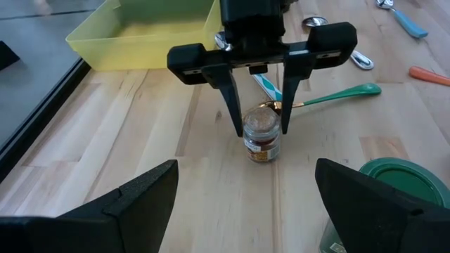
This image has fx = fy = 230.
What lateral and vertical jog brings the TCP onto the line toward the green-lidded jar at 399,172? right: 0.08 metres; down: 0.01 metres
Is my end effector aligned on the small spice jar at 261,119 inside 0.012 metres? nope
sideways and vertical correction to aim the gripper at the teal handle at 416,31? right: 0.29 metres; up: 0.08 metres
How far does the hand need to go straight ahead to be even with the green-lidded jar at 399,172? 0.01 metres
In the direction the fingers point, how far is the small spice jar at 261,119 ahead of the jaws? 0.12 metres
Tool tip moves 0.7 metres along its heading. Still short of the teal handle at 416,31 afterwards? nope
